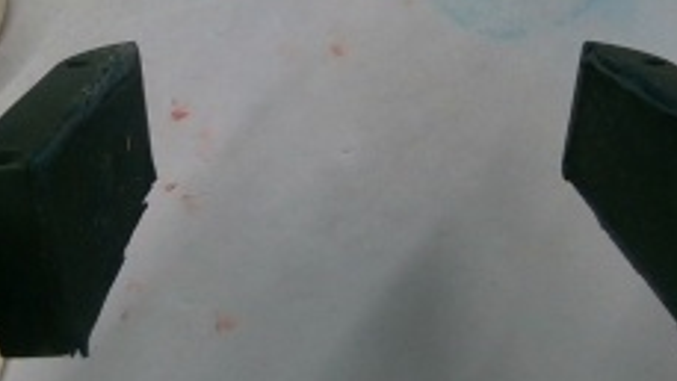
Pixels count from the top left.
1. How far off is point (214,122) from whoever took this picture? Tell me briefly.
Around 16.8 cm.
2. how far away is point (161,296) from the camera in this shot
Tell me briefly.
The depth is 15.1 cm.
3. For this image, determine the depth of point (110,335). Tell me briefly.
The depth is 15.0 cm.
4. From where this photo was taken, how far away is point (436,190)? Tell me briefly.
14.8 cm from the camera.
5. What's the spatial distance between point (110,335) and point (161,296)? Tell me briefly.
Around 1.4 cm.
6. Given point (672,217) and point (347,367), return the one farther from the camera. Tell me briefly.
Farther: point (347,367)
7. I'd like the distance from the camera to point (675,222). Tell me briefly.
The depth is 8.5 cm.
8. What's the 3D distance point (675,222) to point (214,122)? Tell me briefly.
About 11.5 cm, straight-line.
